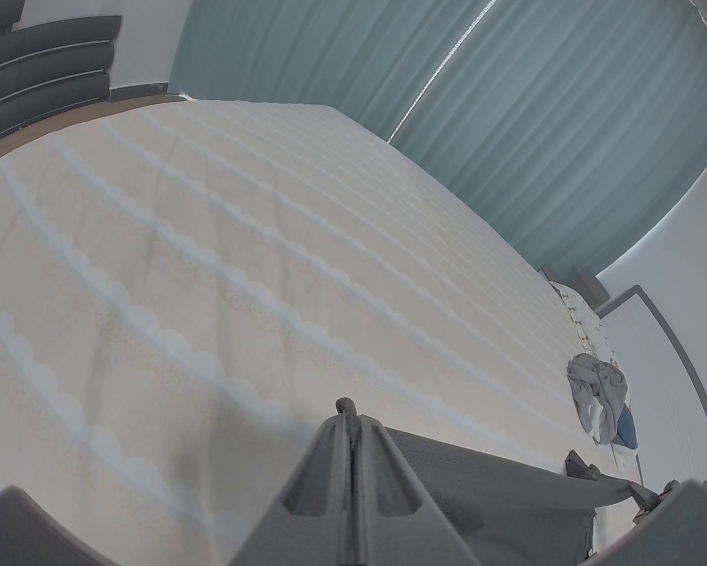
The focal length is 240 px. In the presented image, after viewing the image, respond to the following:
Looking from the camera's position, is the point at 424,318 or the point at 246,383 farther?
the point at 424,318

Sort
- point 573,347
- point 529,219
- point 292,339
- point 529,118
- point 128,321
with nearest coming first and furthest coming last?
1. point 128,321
2. point 292,339
3. point 573,347
4. point 529,118
5. point 529,219

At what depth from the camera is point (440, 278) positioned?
1.329 feet

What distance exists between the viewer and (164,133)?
27.5 cm

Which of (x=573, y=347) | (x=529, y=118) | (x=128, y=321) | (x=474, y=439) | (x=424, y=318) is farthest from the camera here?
(x=529, y=118)

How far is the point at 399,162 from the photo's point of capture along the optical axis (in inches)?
33.48

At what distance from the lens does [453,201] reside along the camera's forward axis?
94.4cm

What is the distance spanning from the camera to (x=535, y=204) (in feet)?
4.094

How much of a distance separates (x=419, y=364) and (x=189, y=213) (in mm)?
288

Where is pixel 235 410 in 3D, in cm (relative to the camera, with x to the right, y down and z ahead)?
(-7.7, 8.2, 13.7)

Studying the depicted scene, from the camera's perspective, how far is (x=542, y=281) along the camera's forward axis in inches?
42.38

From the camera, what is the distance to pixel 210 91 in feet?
4.503

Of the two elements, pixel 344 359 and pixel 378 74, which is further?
pixel 378 74

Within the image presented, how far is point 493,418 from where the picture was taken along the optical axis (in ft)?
0.844

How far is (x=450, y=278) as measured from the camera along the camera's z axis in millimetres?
431

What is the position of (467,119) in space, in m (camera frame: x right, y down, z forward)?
(0.604, -0.871, 1.094)

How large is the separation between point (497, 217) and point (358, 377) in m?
1.537

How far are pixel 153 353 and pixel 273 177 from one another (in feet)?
0.956

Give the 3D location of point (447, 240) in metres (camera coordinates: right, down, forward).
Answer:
(0.222, -0.102, 0.557)

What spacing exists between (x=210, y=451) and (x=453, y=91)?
5.092 ft

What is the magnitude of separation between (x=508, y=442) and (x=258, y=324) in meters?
0.329

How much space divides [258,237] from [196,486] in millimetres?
221

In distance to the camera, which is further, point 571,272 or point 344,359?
point 571,272
